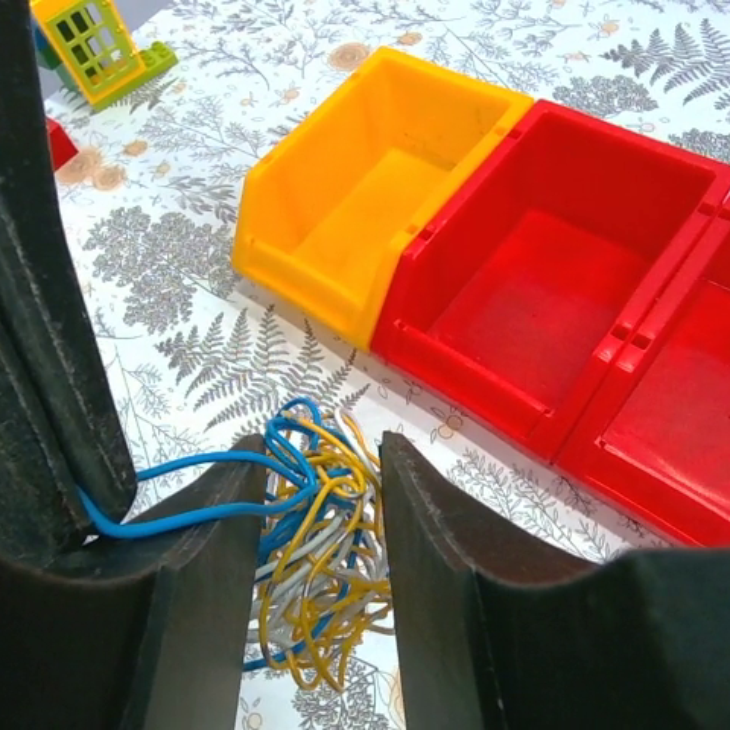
<question>Could you estimate how far the floral table cover is from the camera? Roughly is fine.</question>
<answer>I'd estimate 45 cm.</answer>
<question>Guess the length of the yellow bin. Roughly is fine.</question>
<answer>About 18 cm.</answer>
<question>Need depth of the yellow bin from the camera. Roughly is fine.</question>
<answer>Looks like 45 cm.</answer>
<question>What's the length of the vector from the floral table cover located at 710,76 to the yellow bin located at 359,178? Roughly is fine.</question>
<answer>About 28 cm, straight-line.</answer>
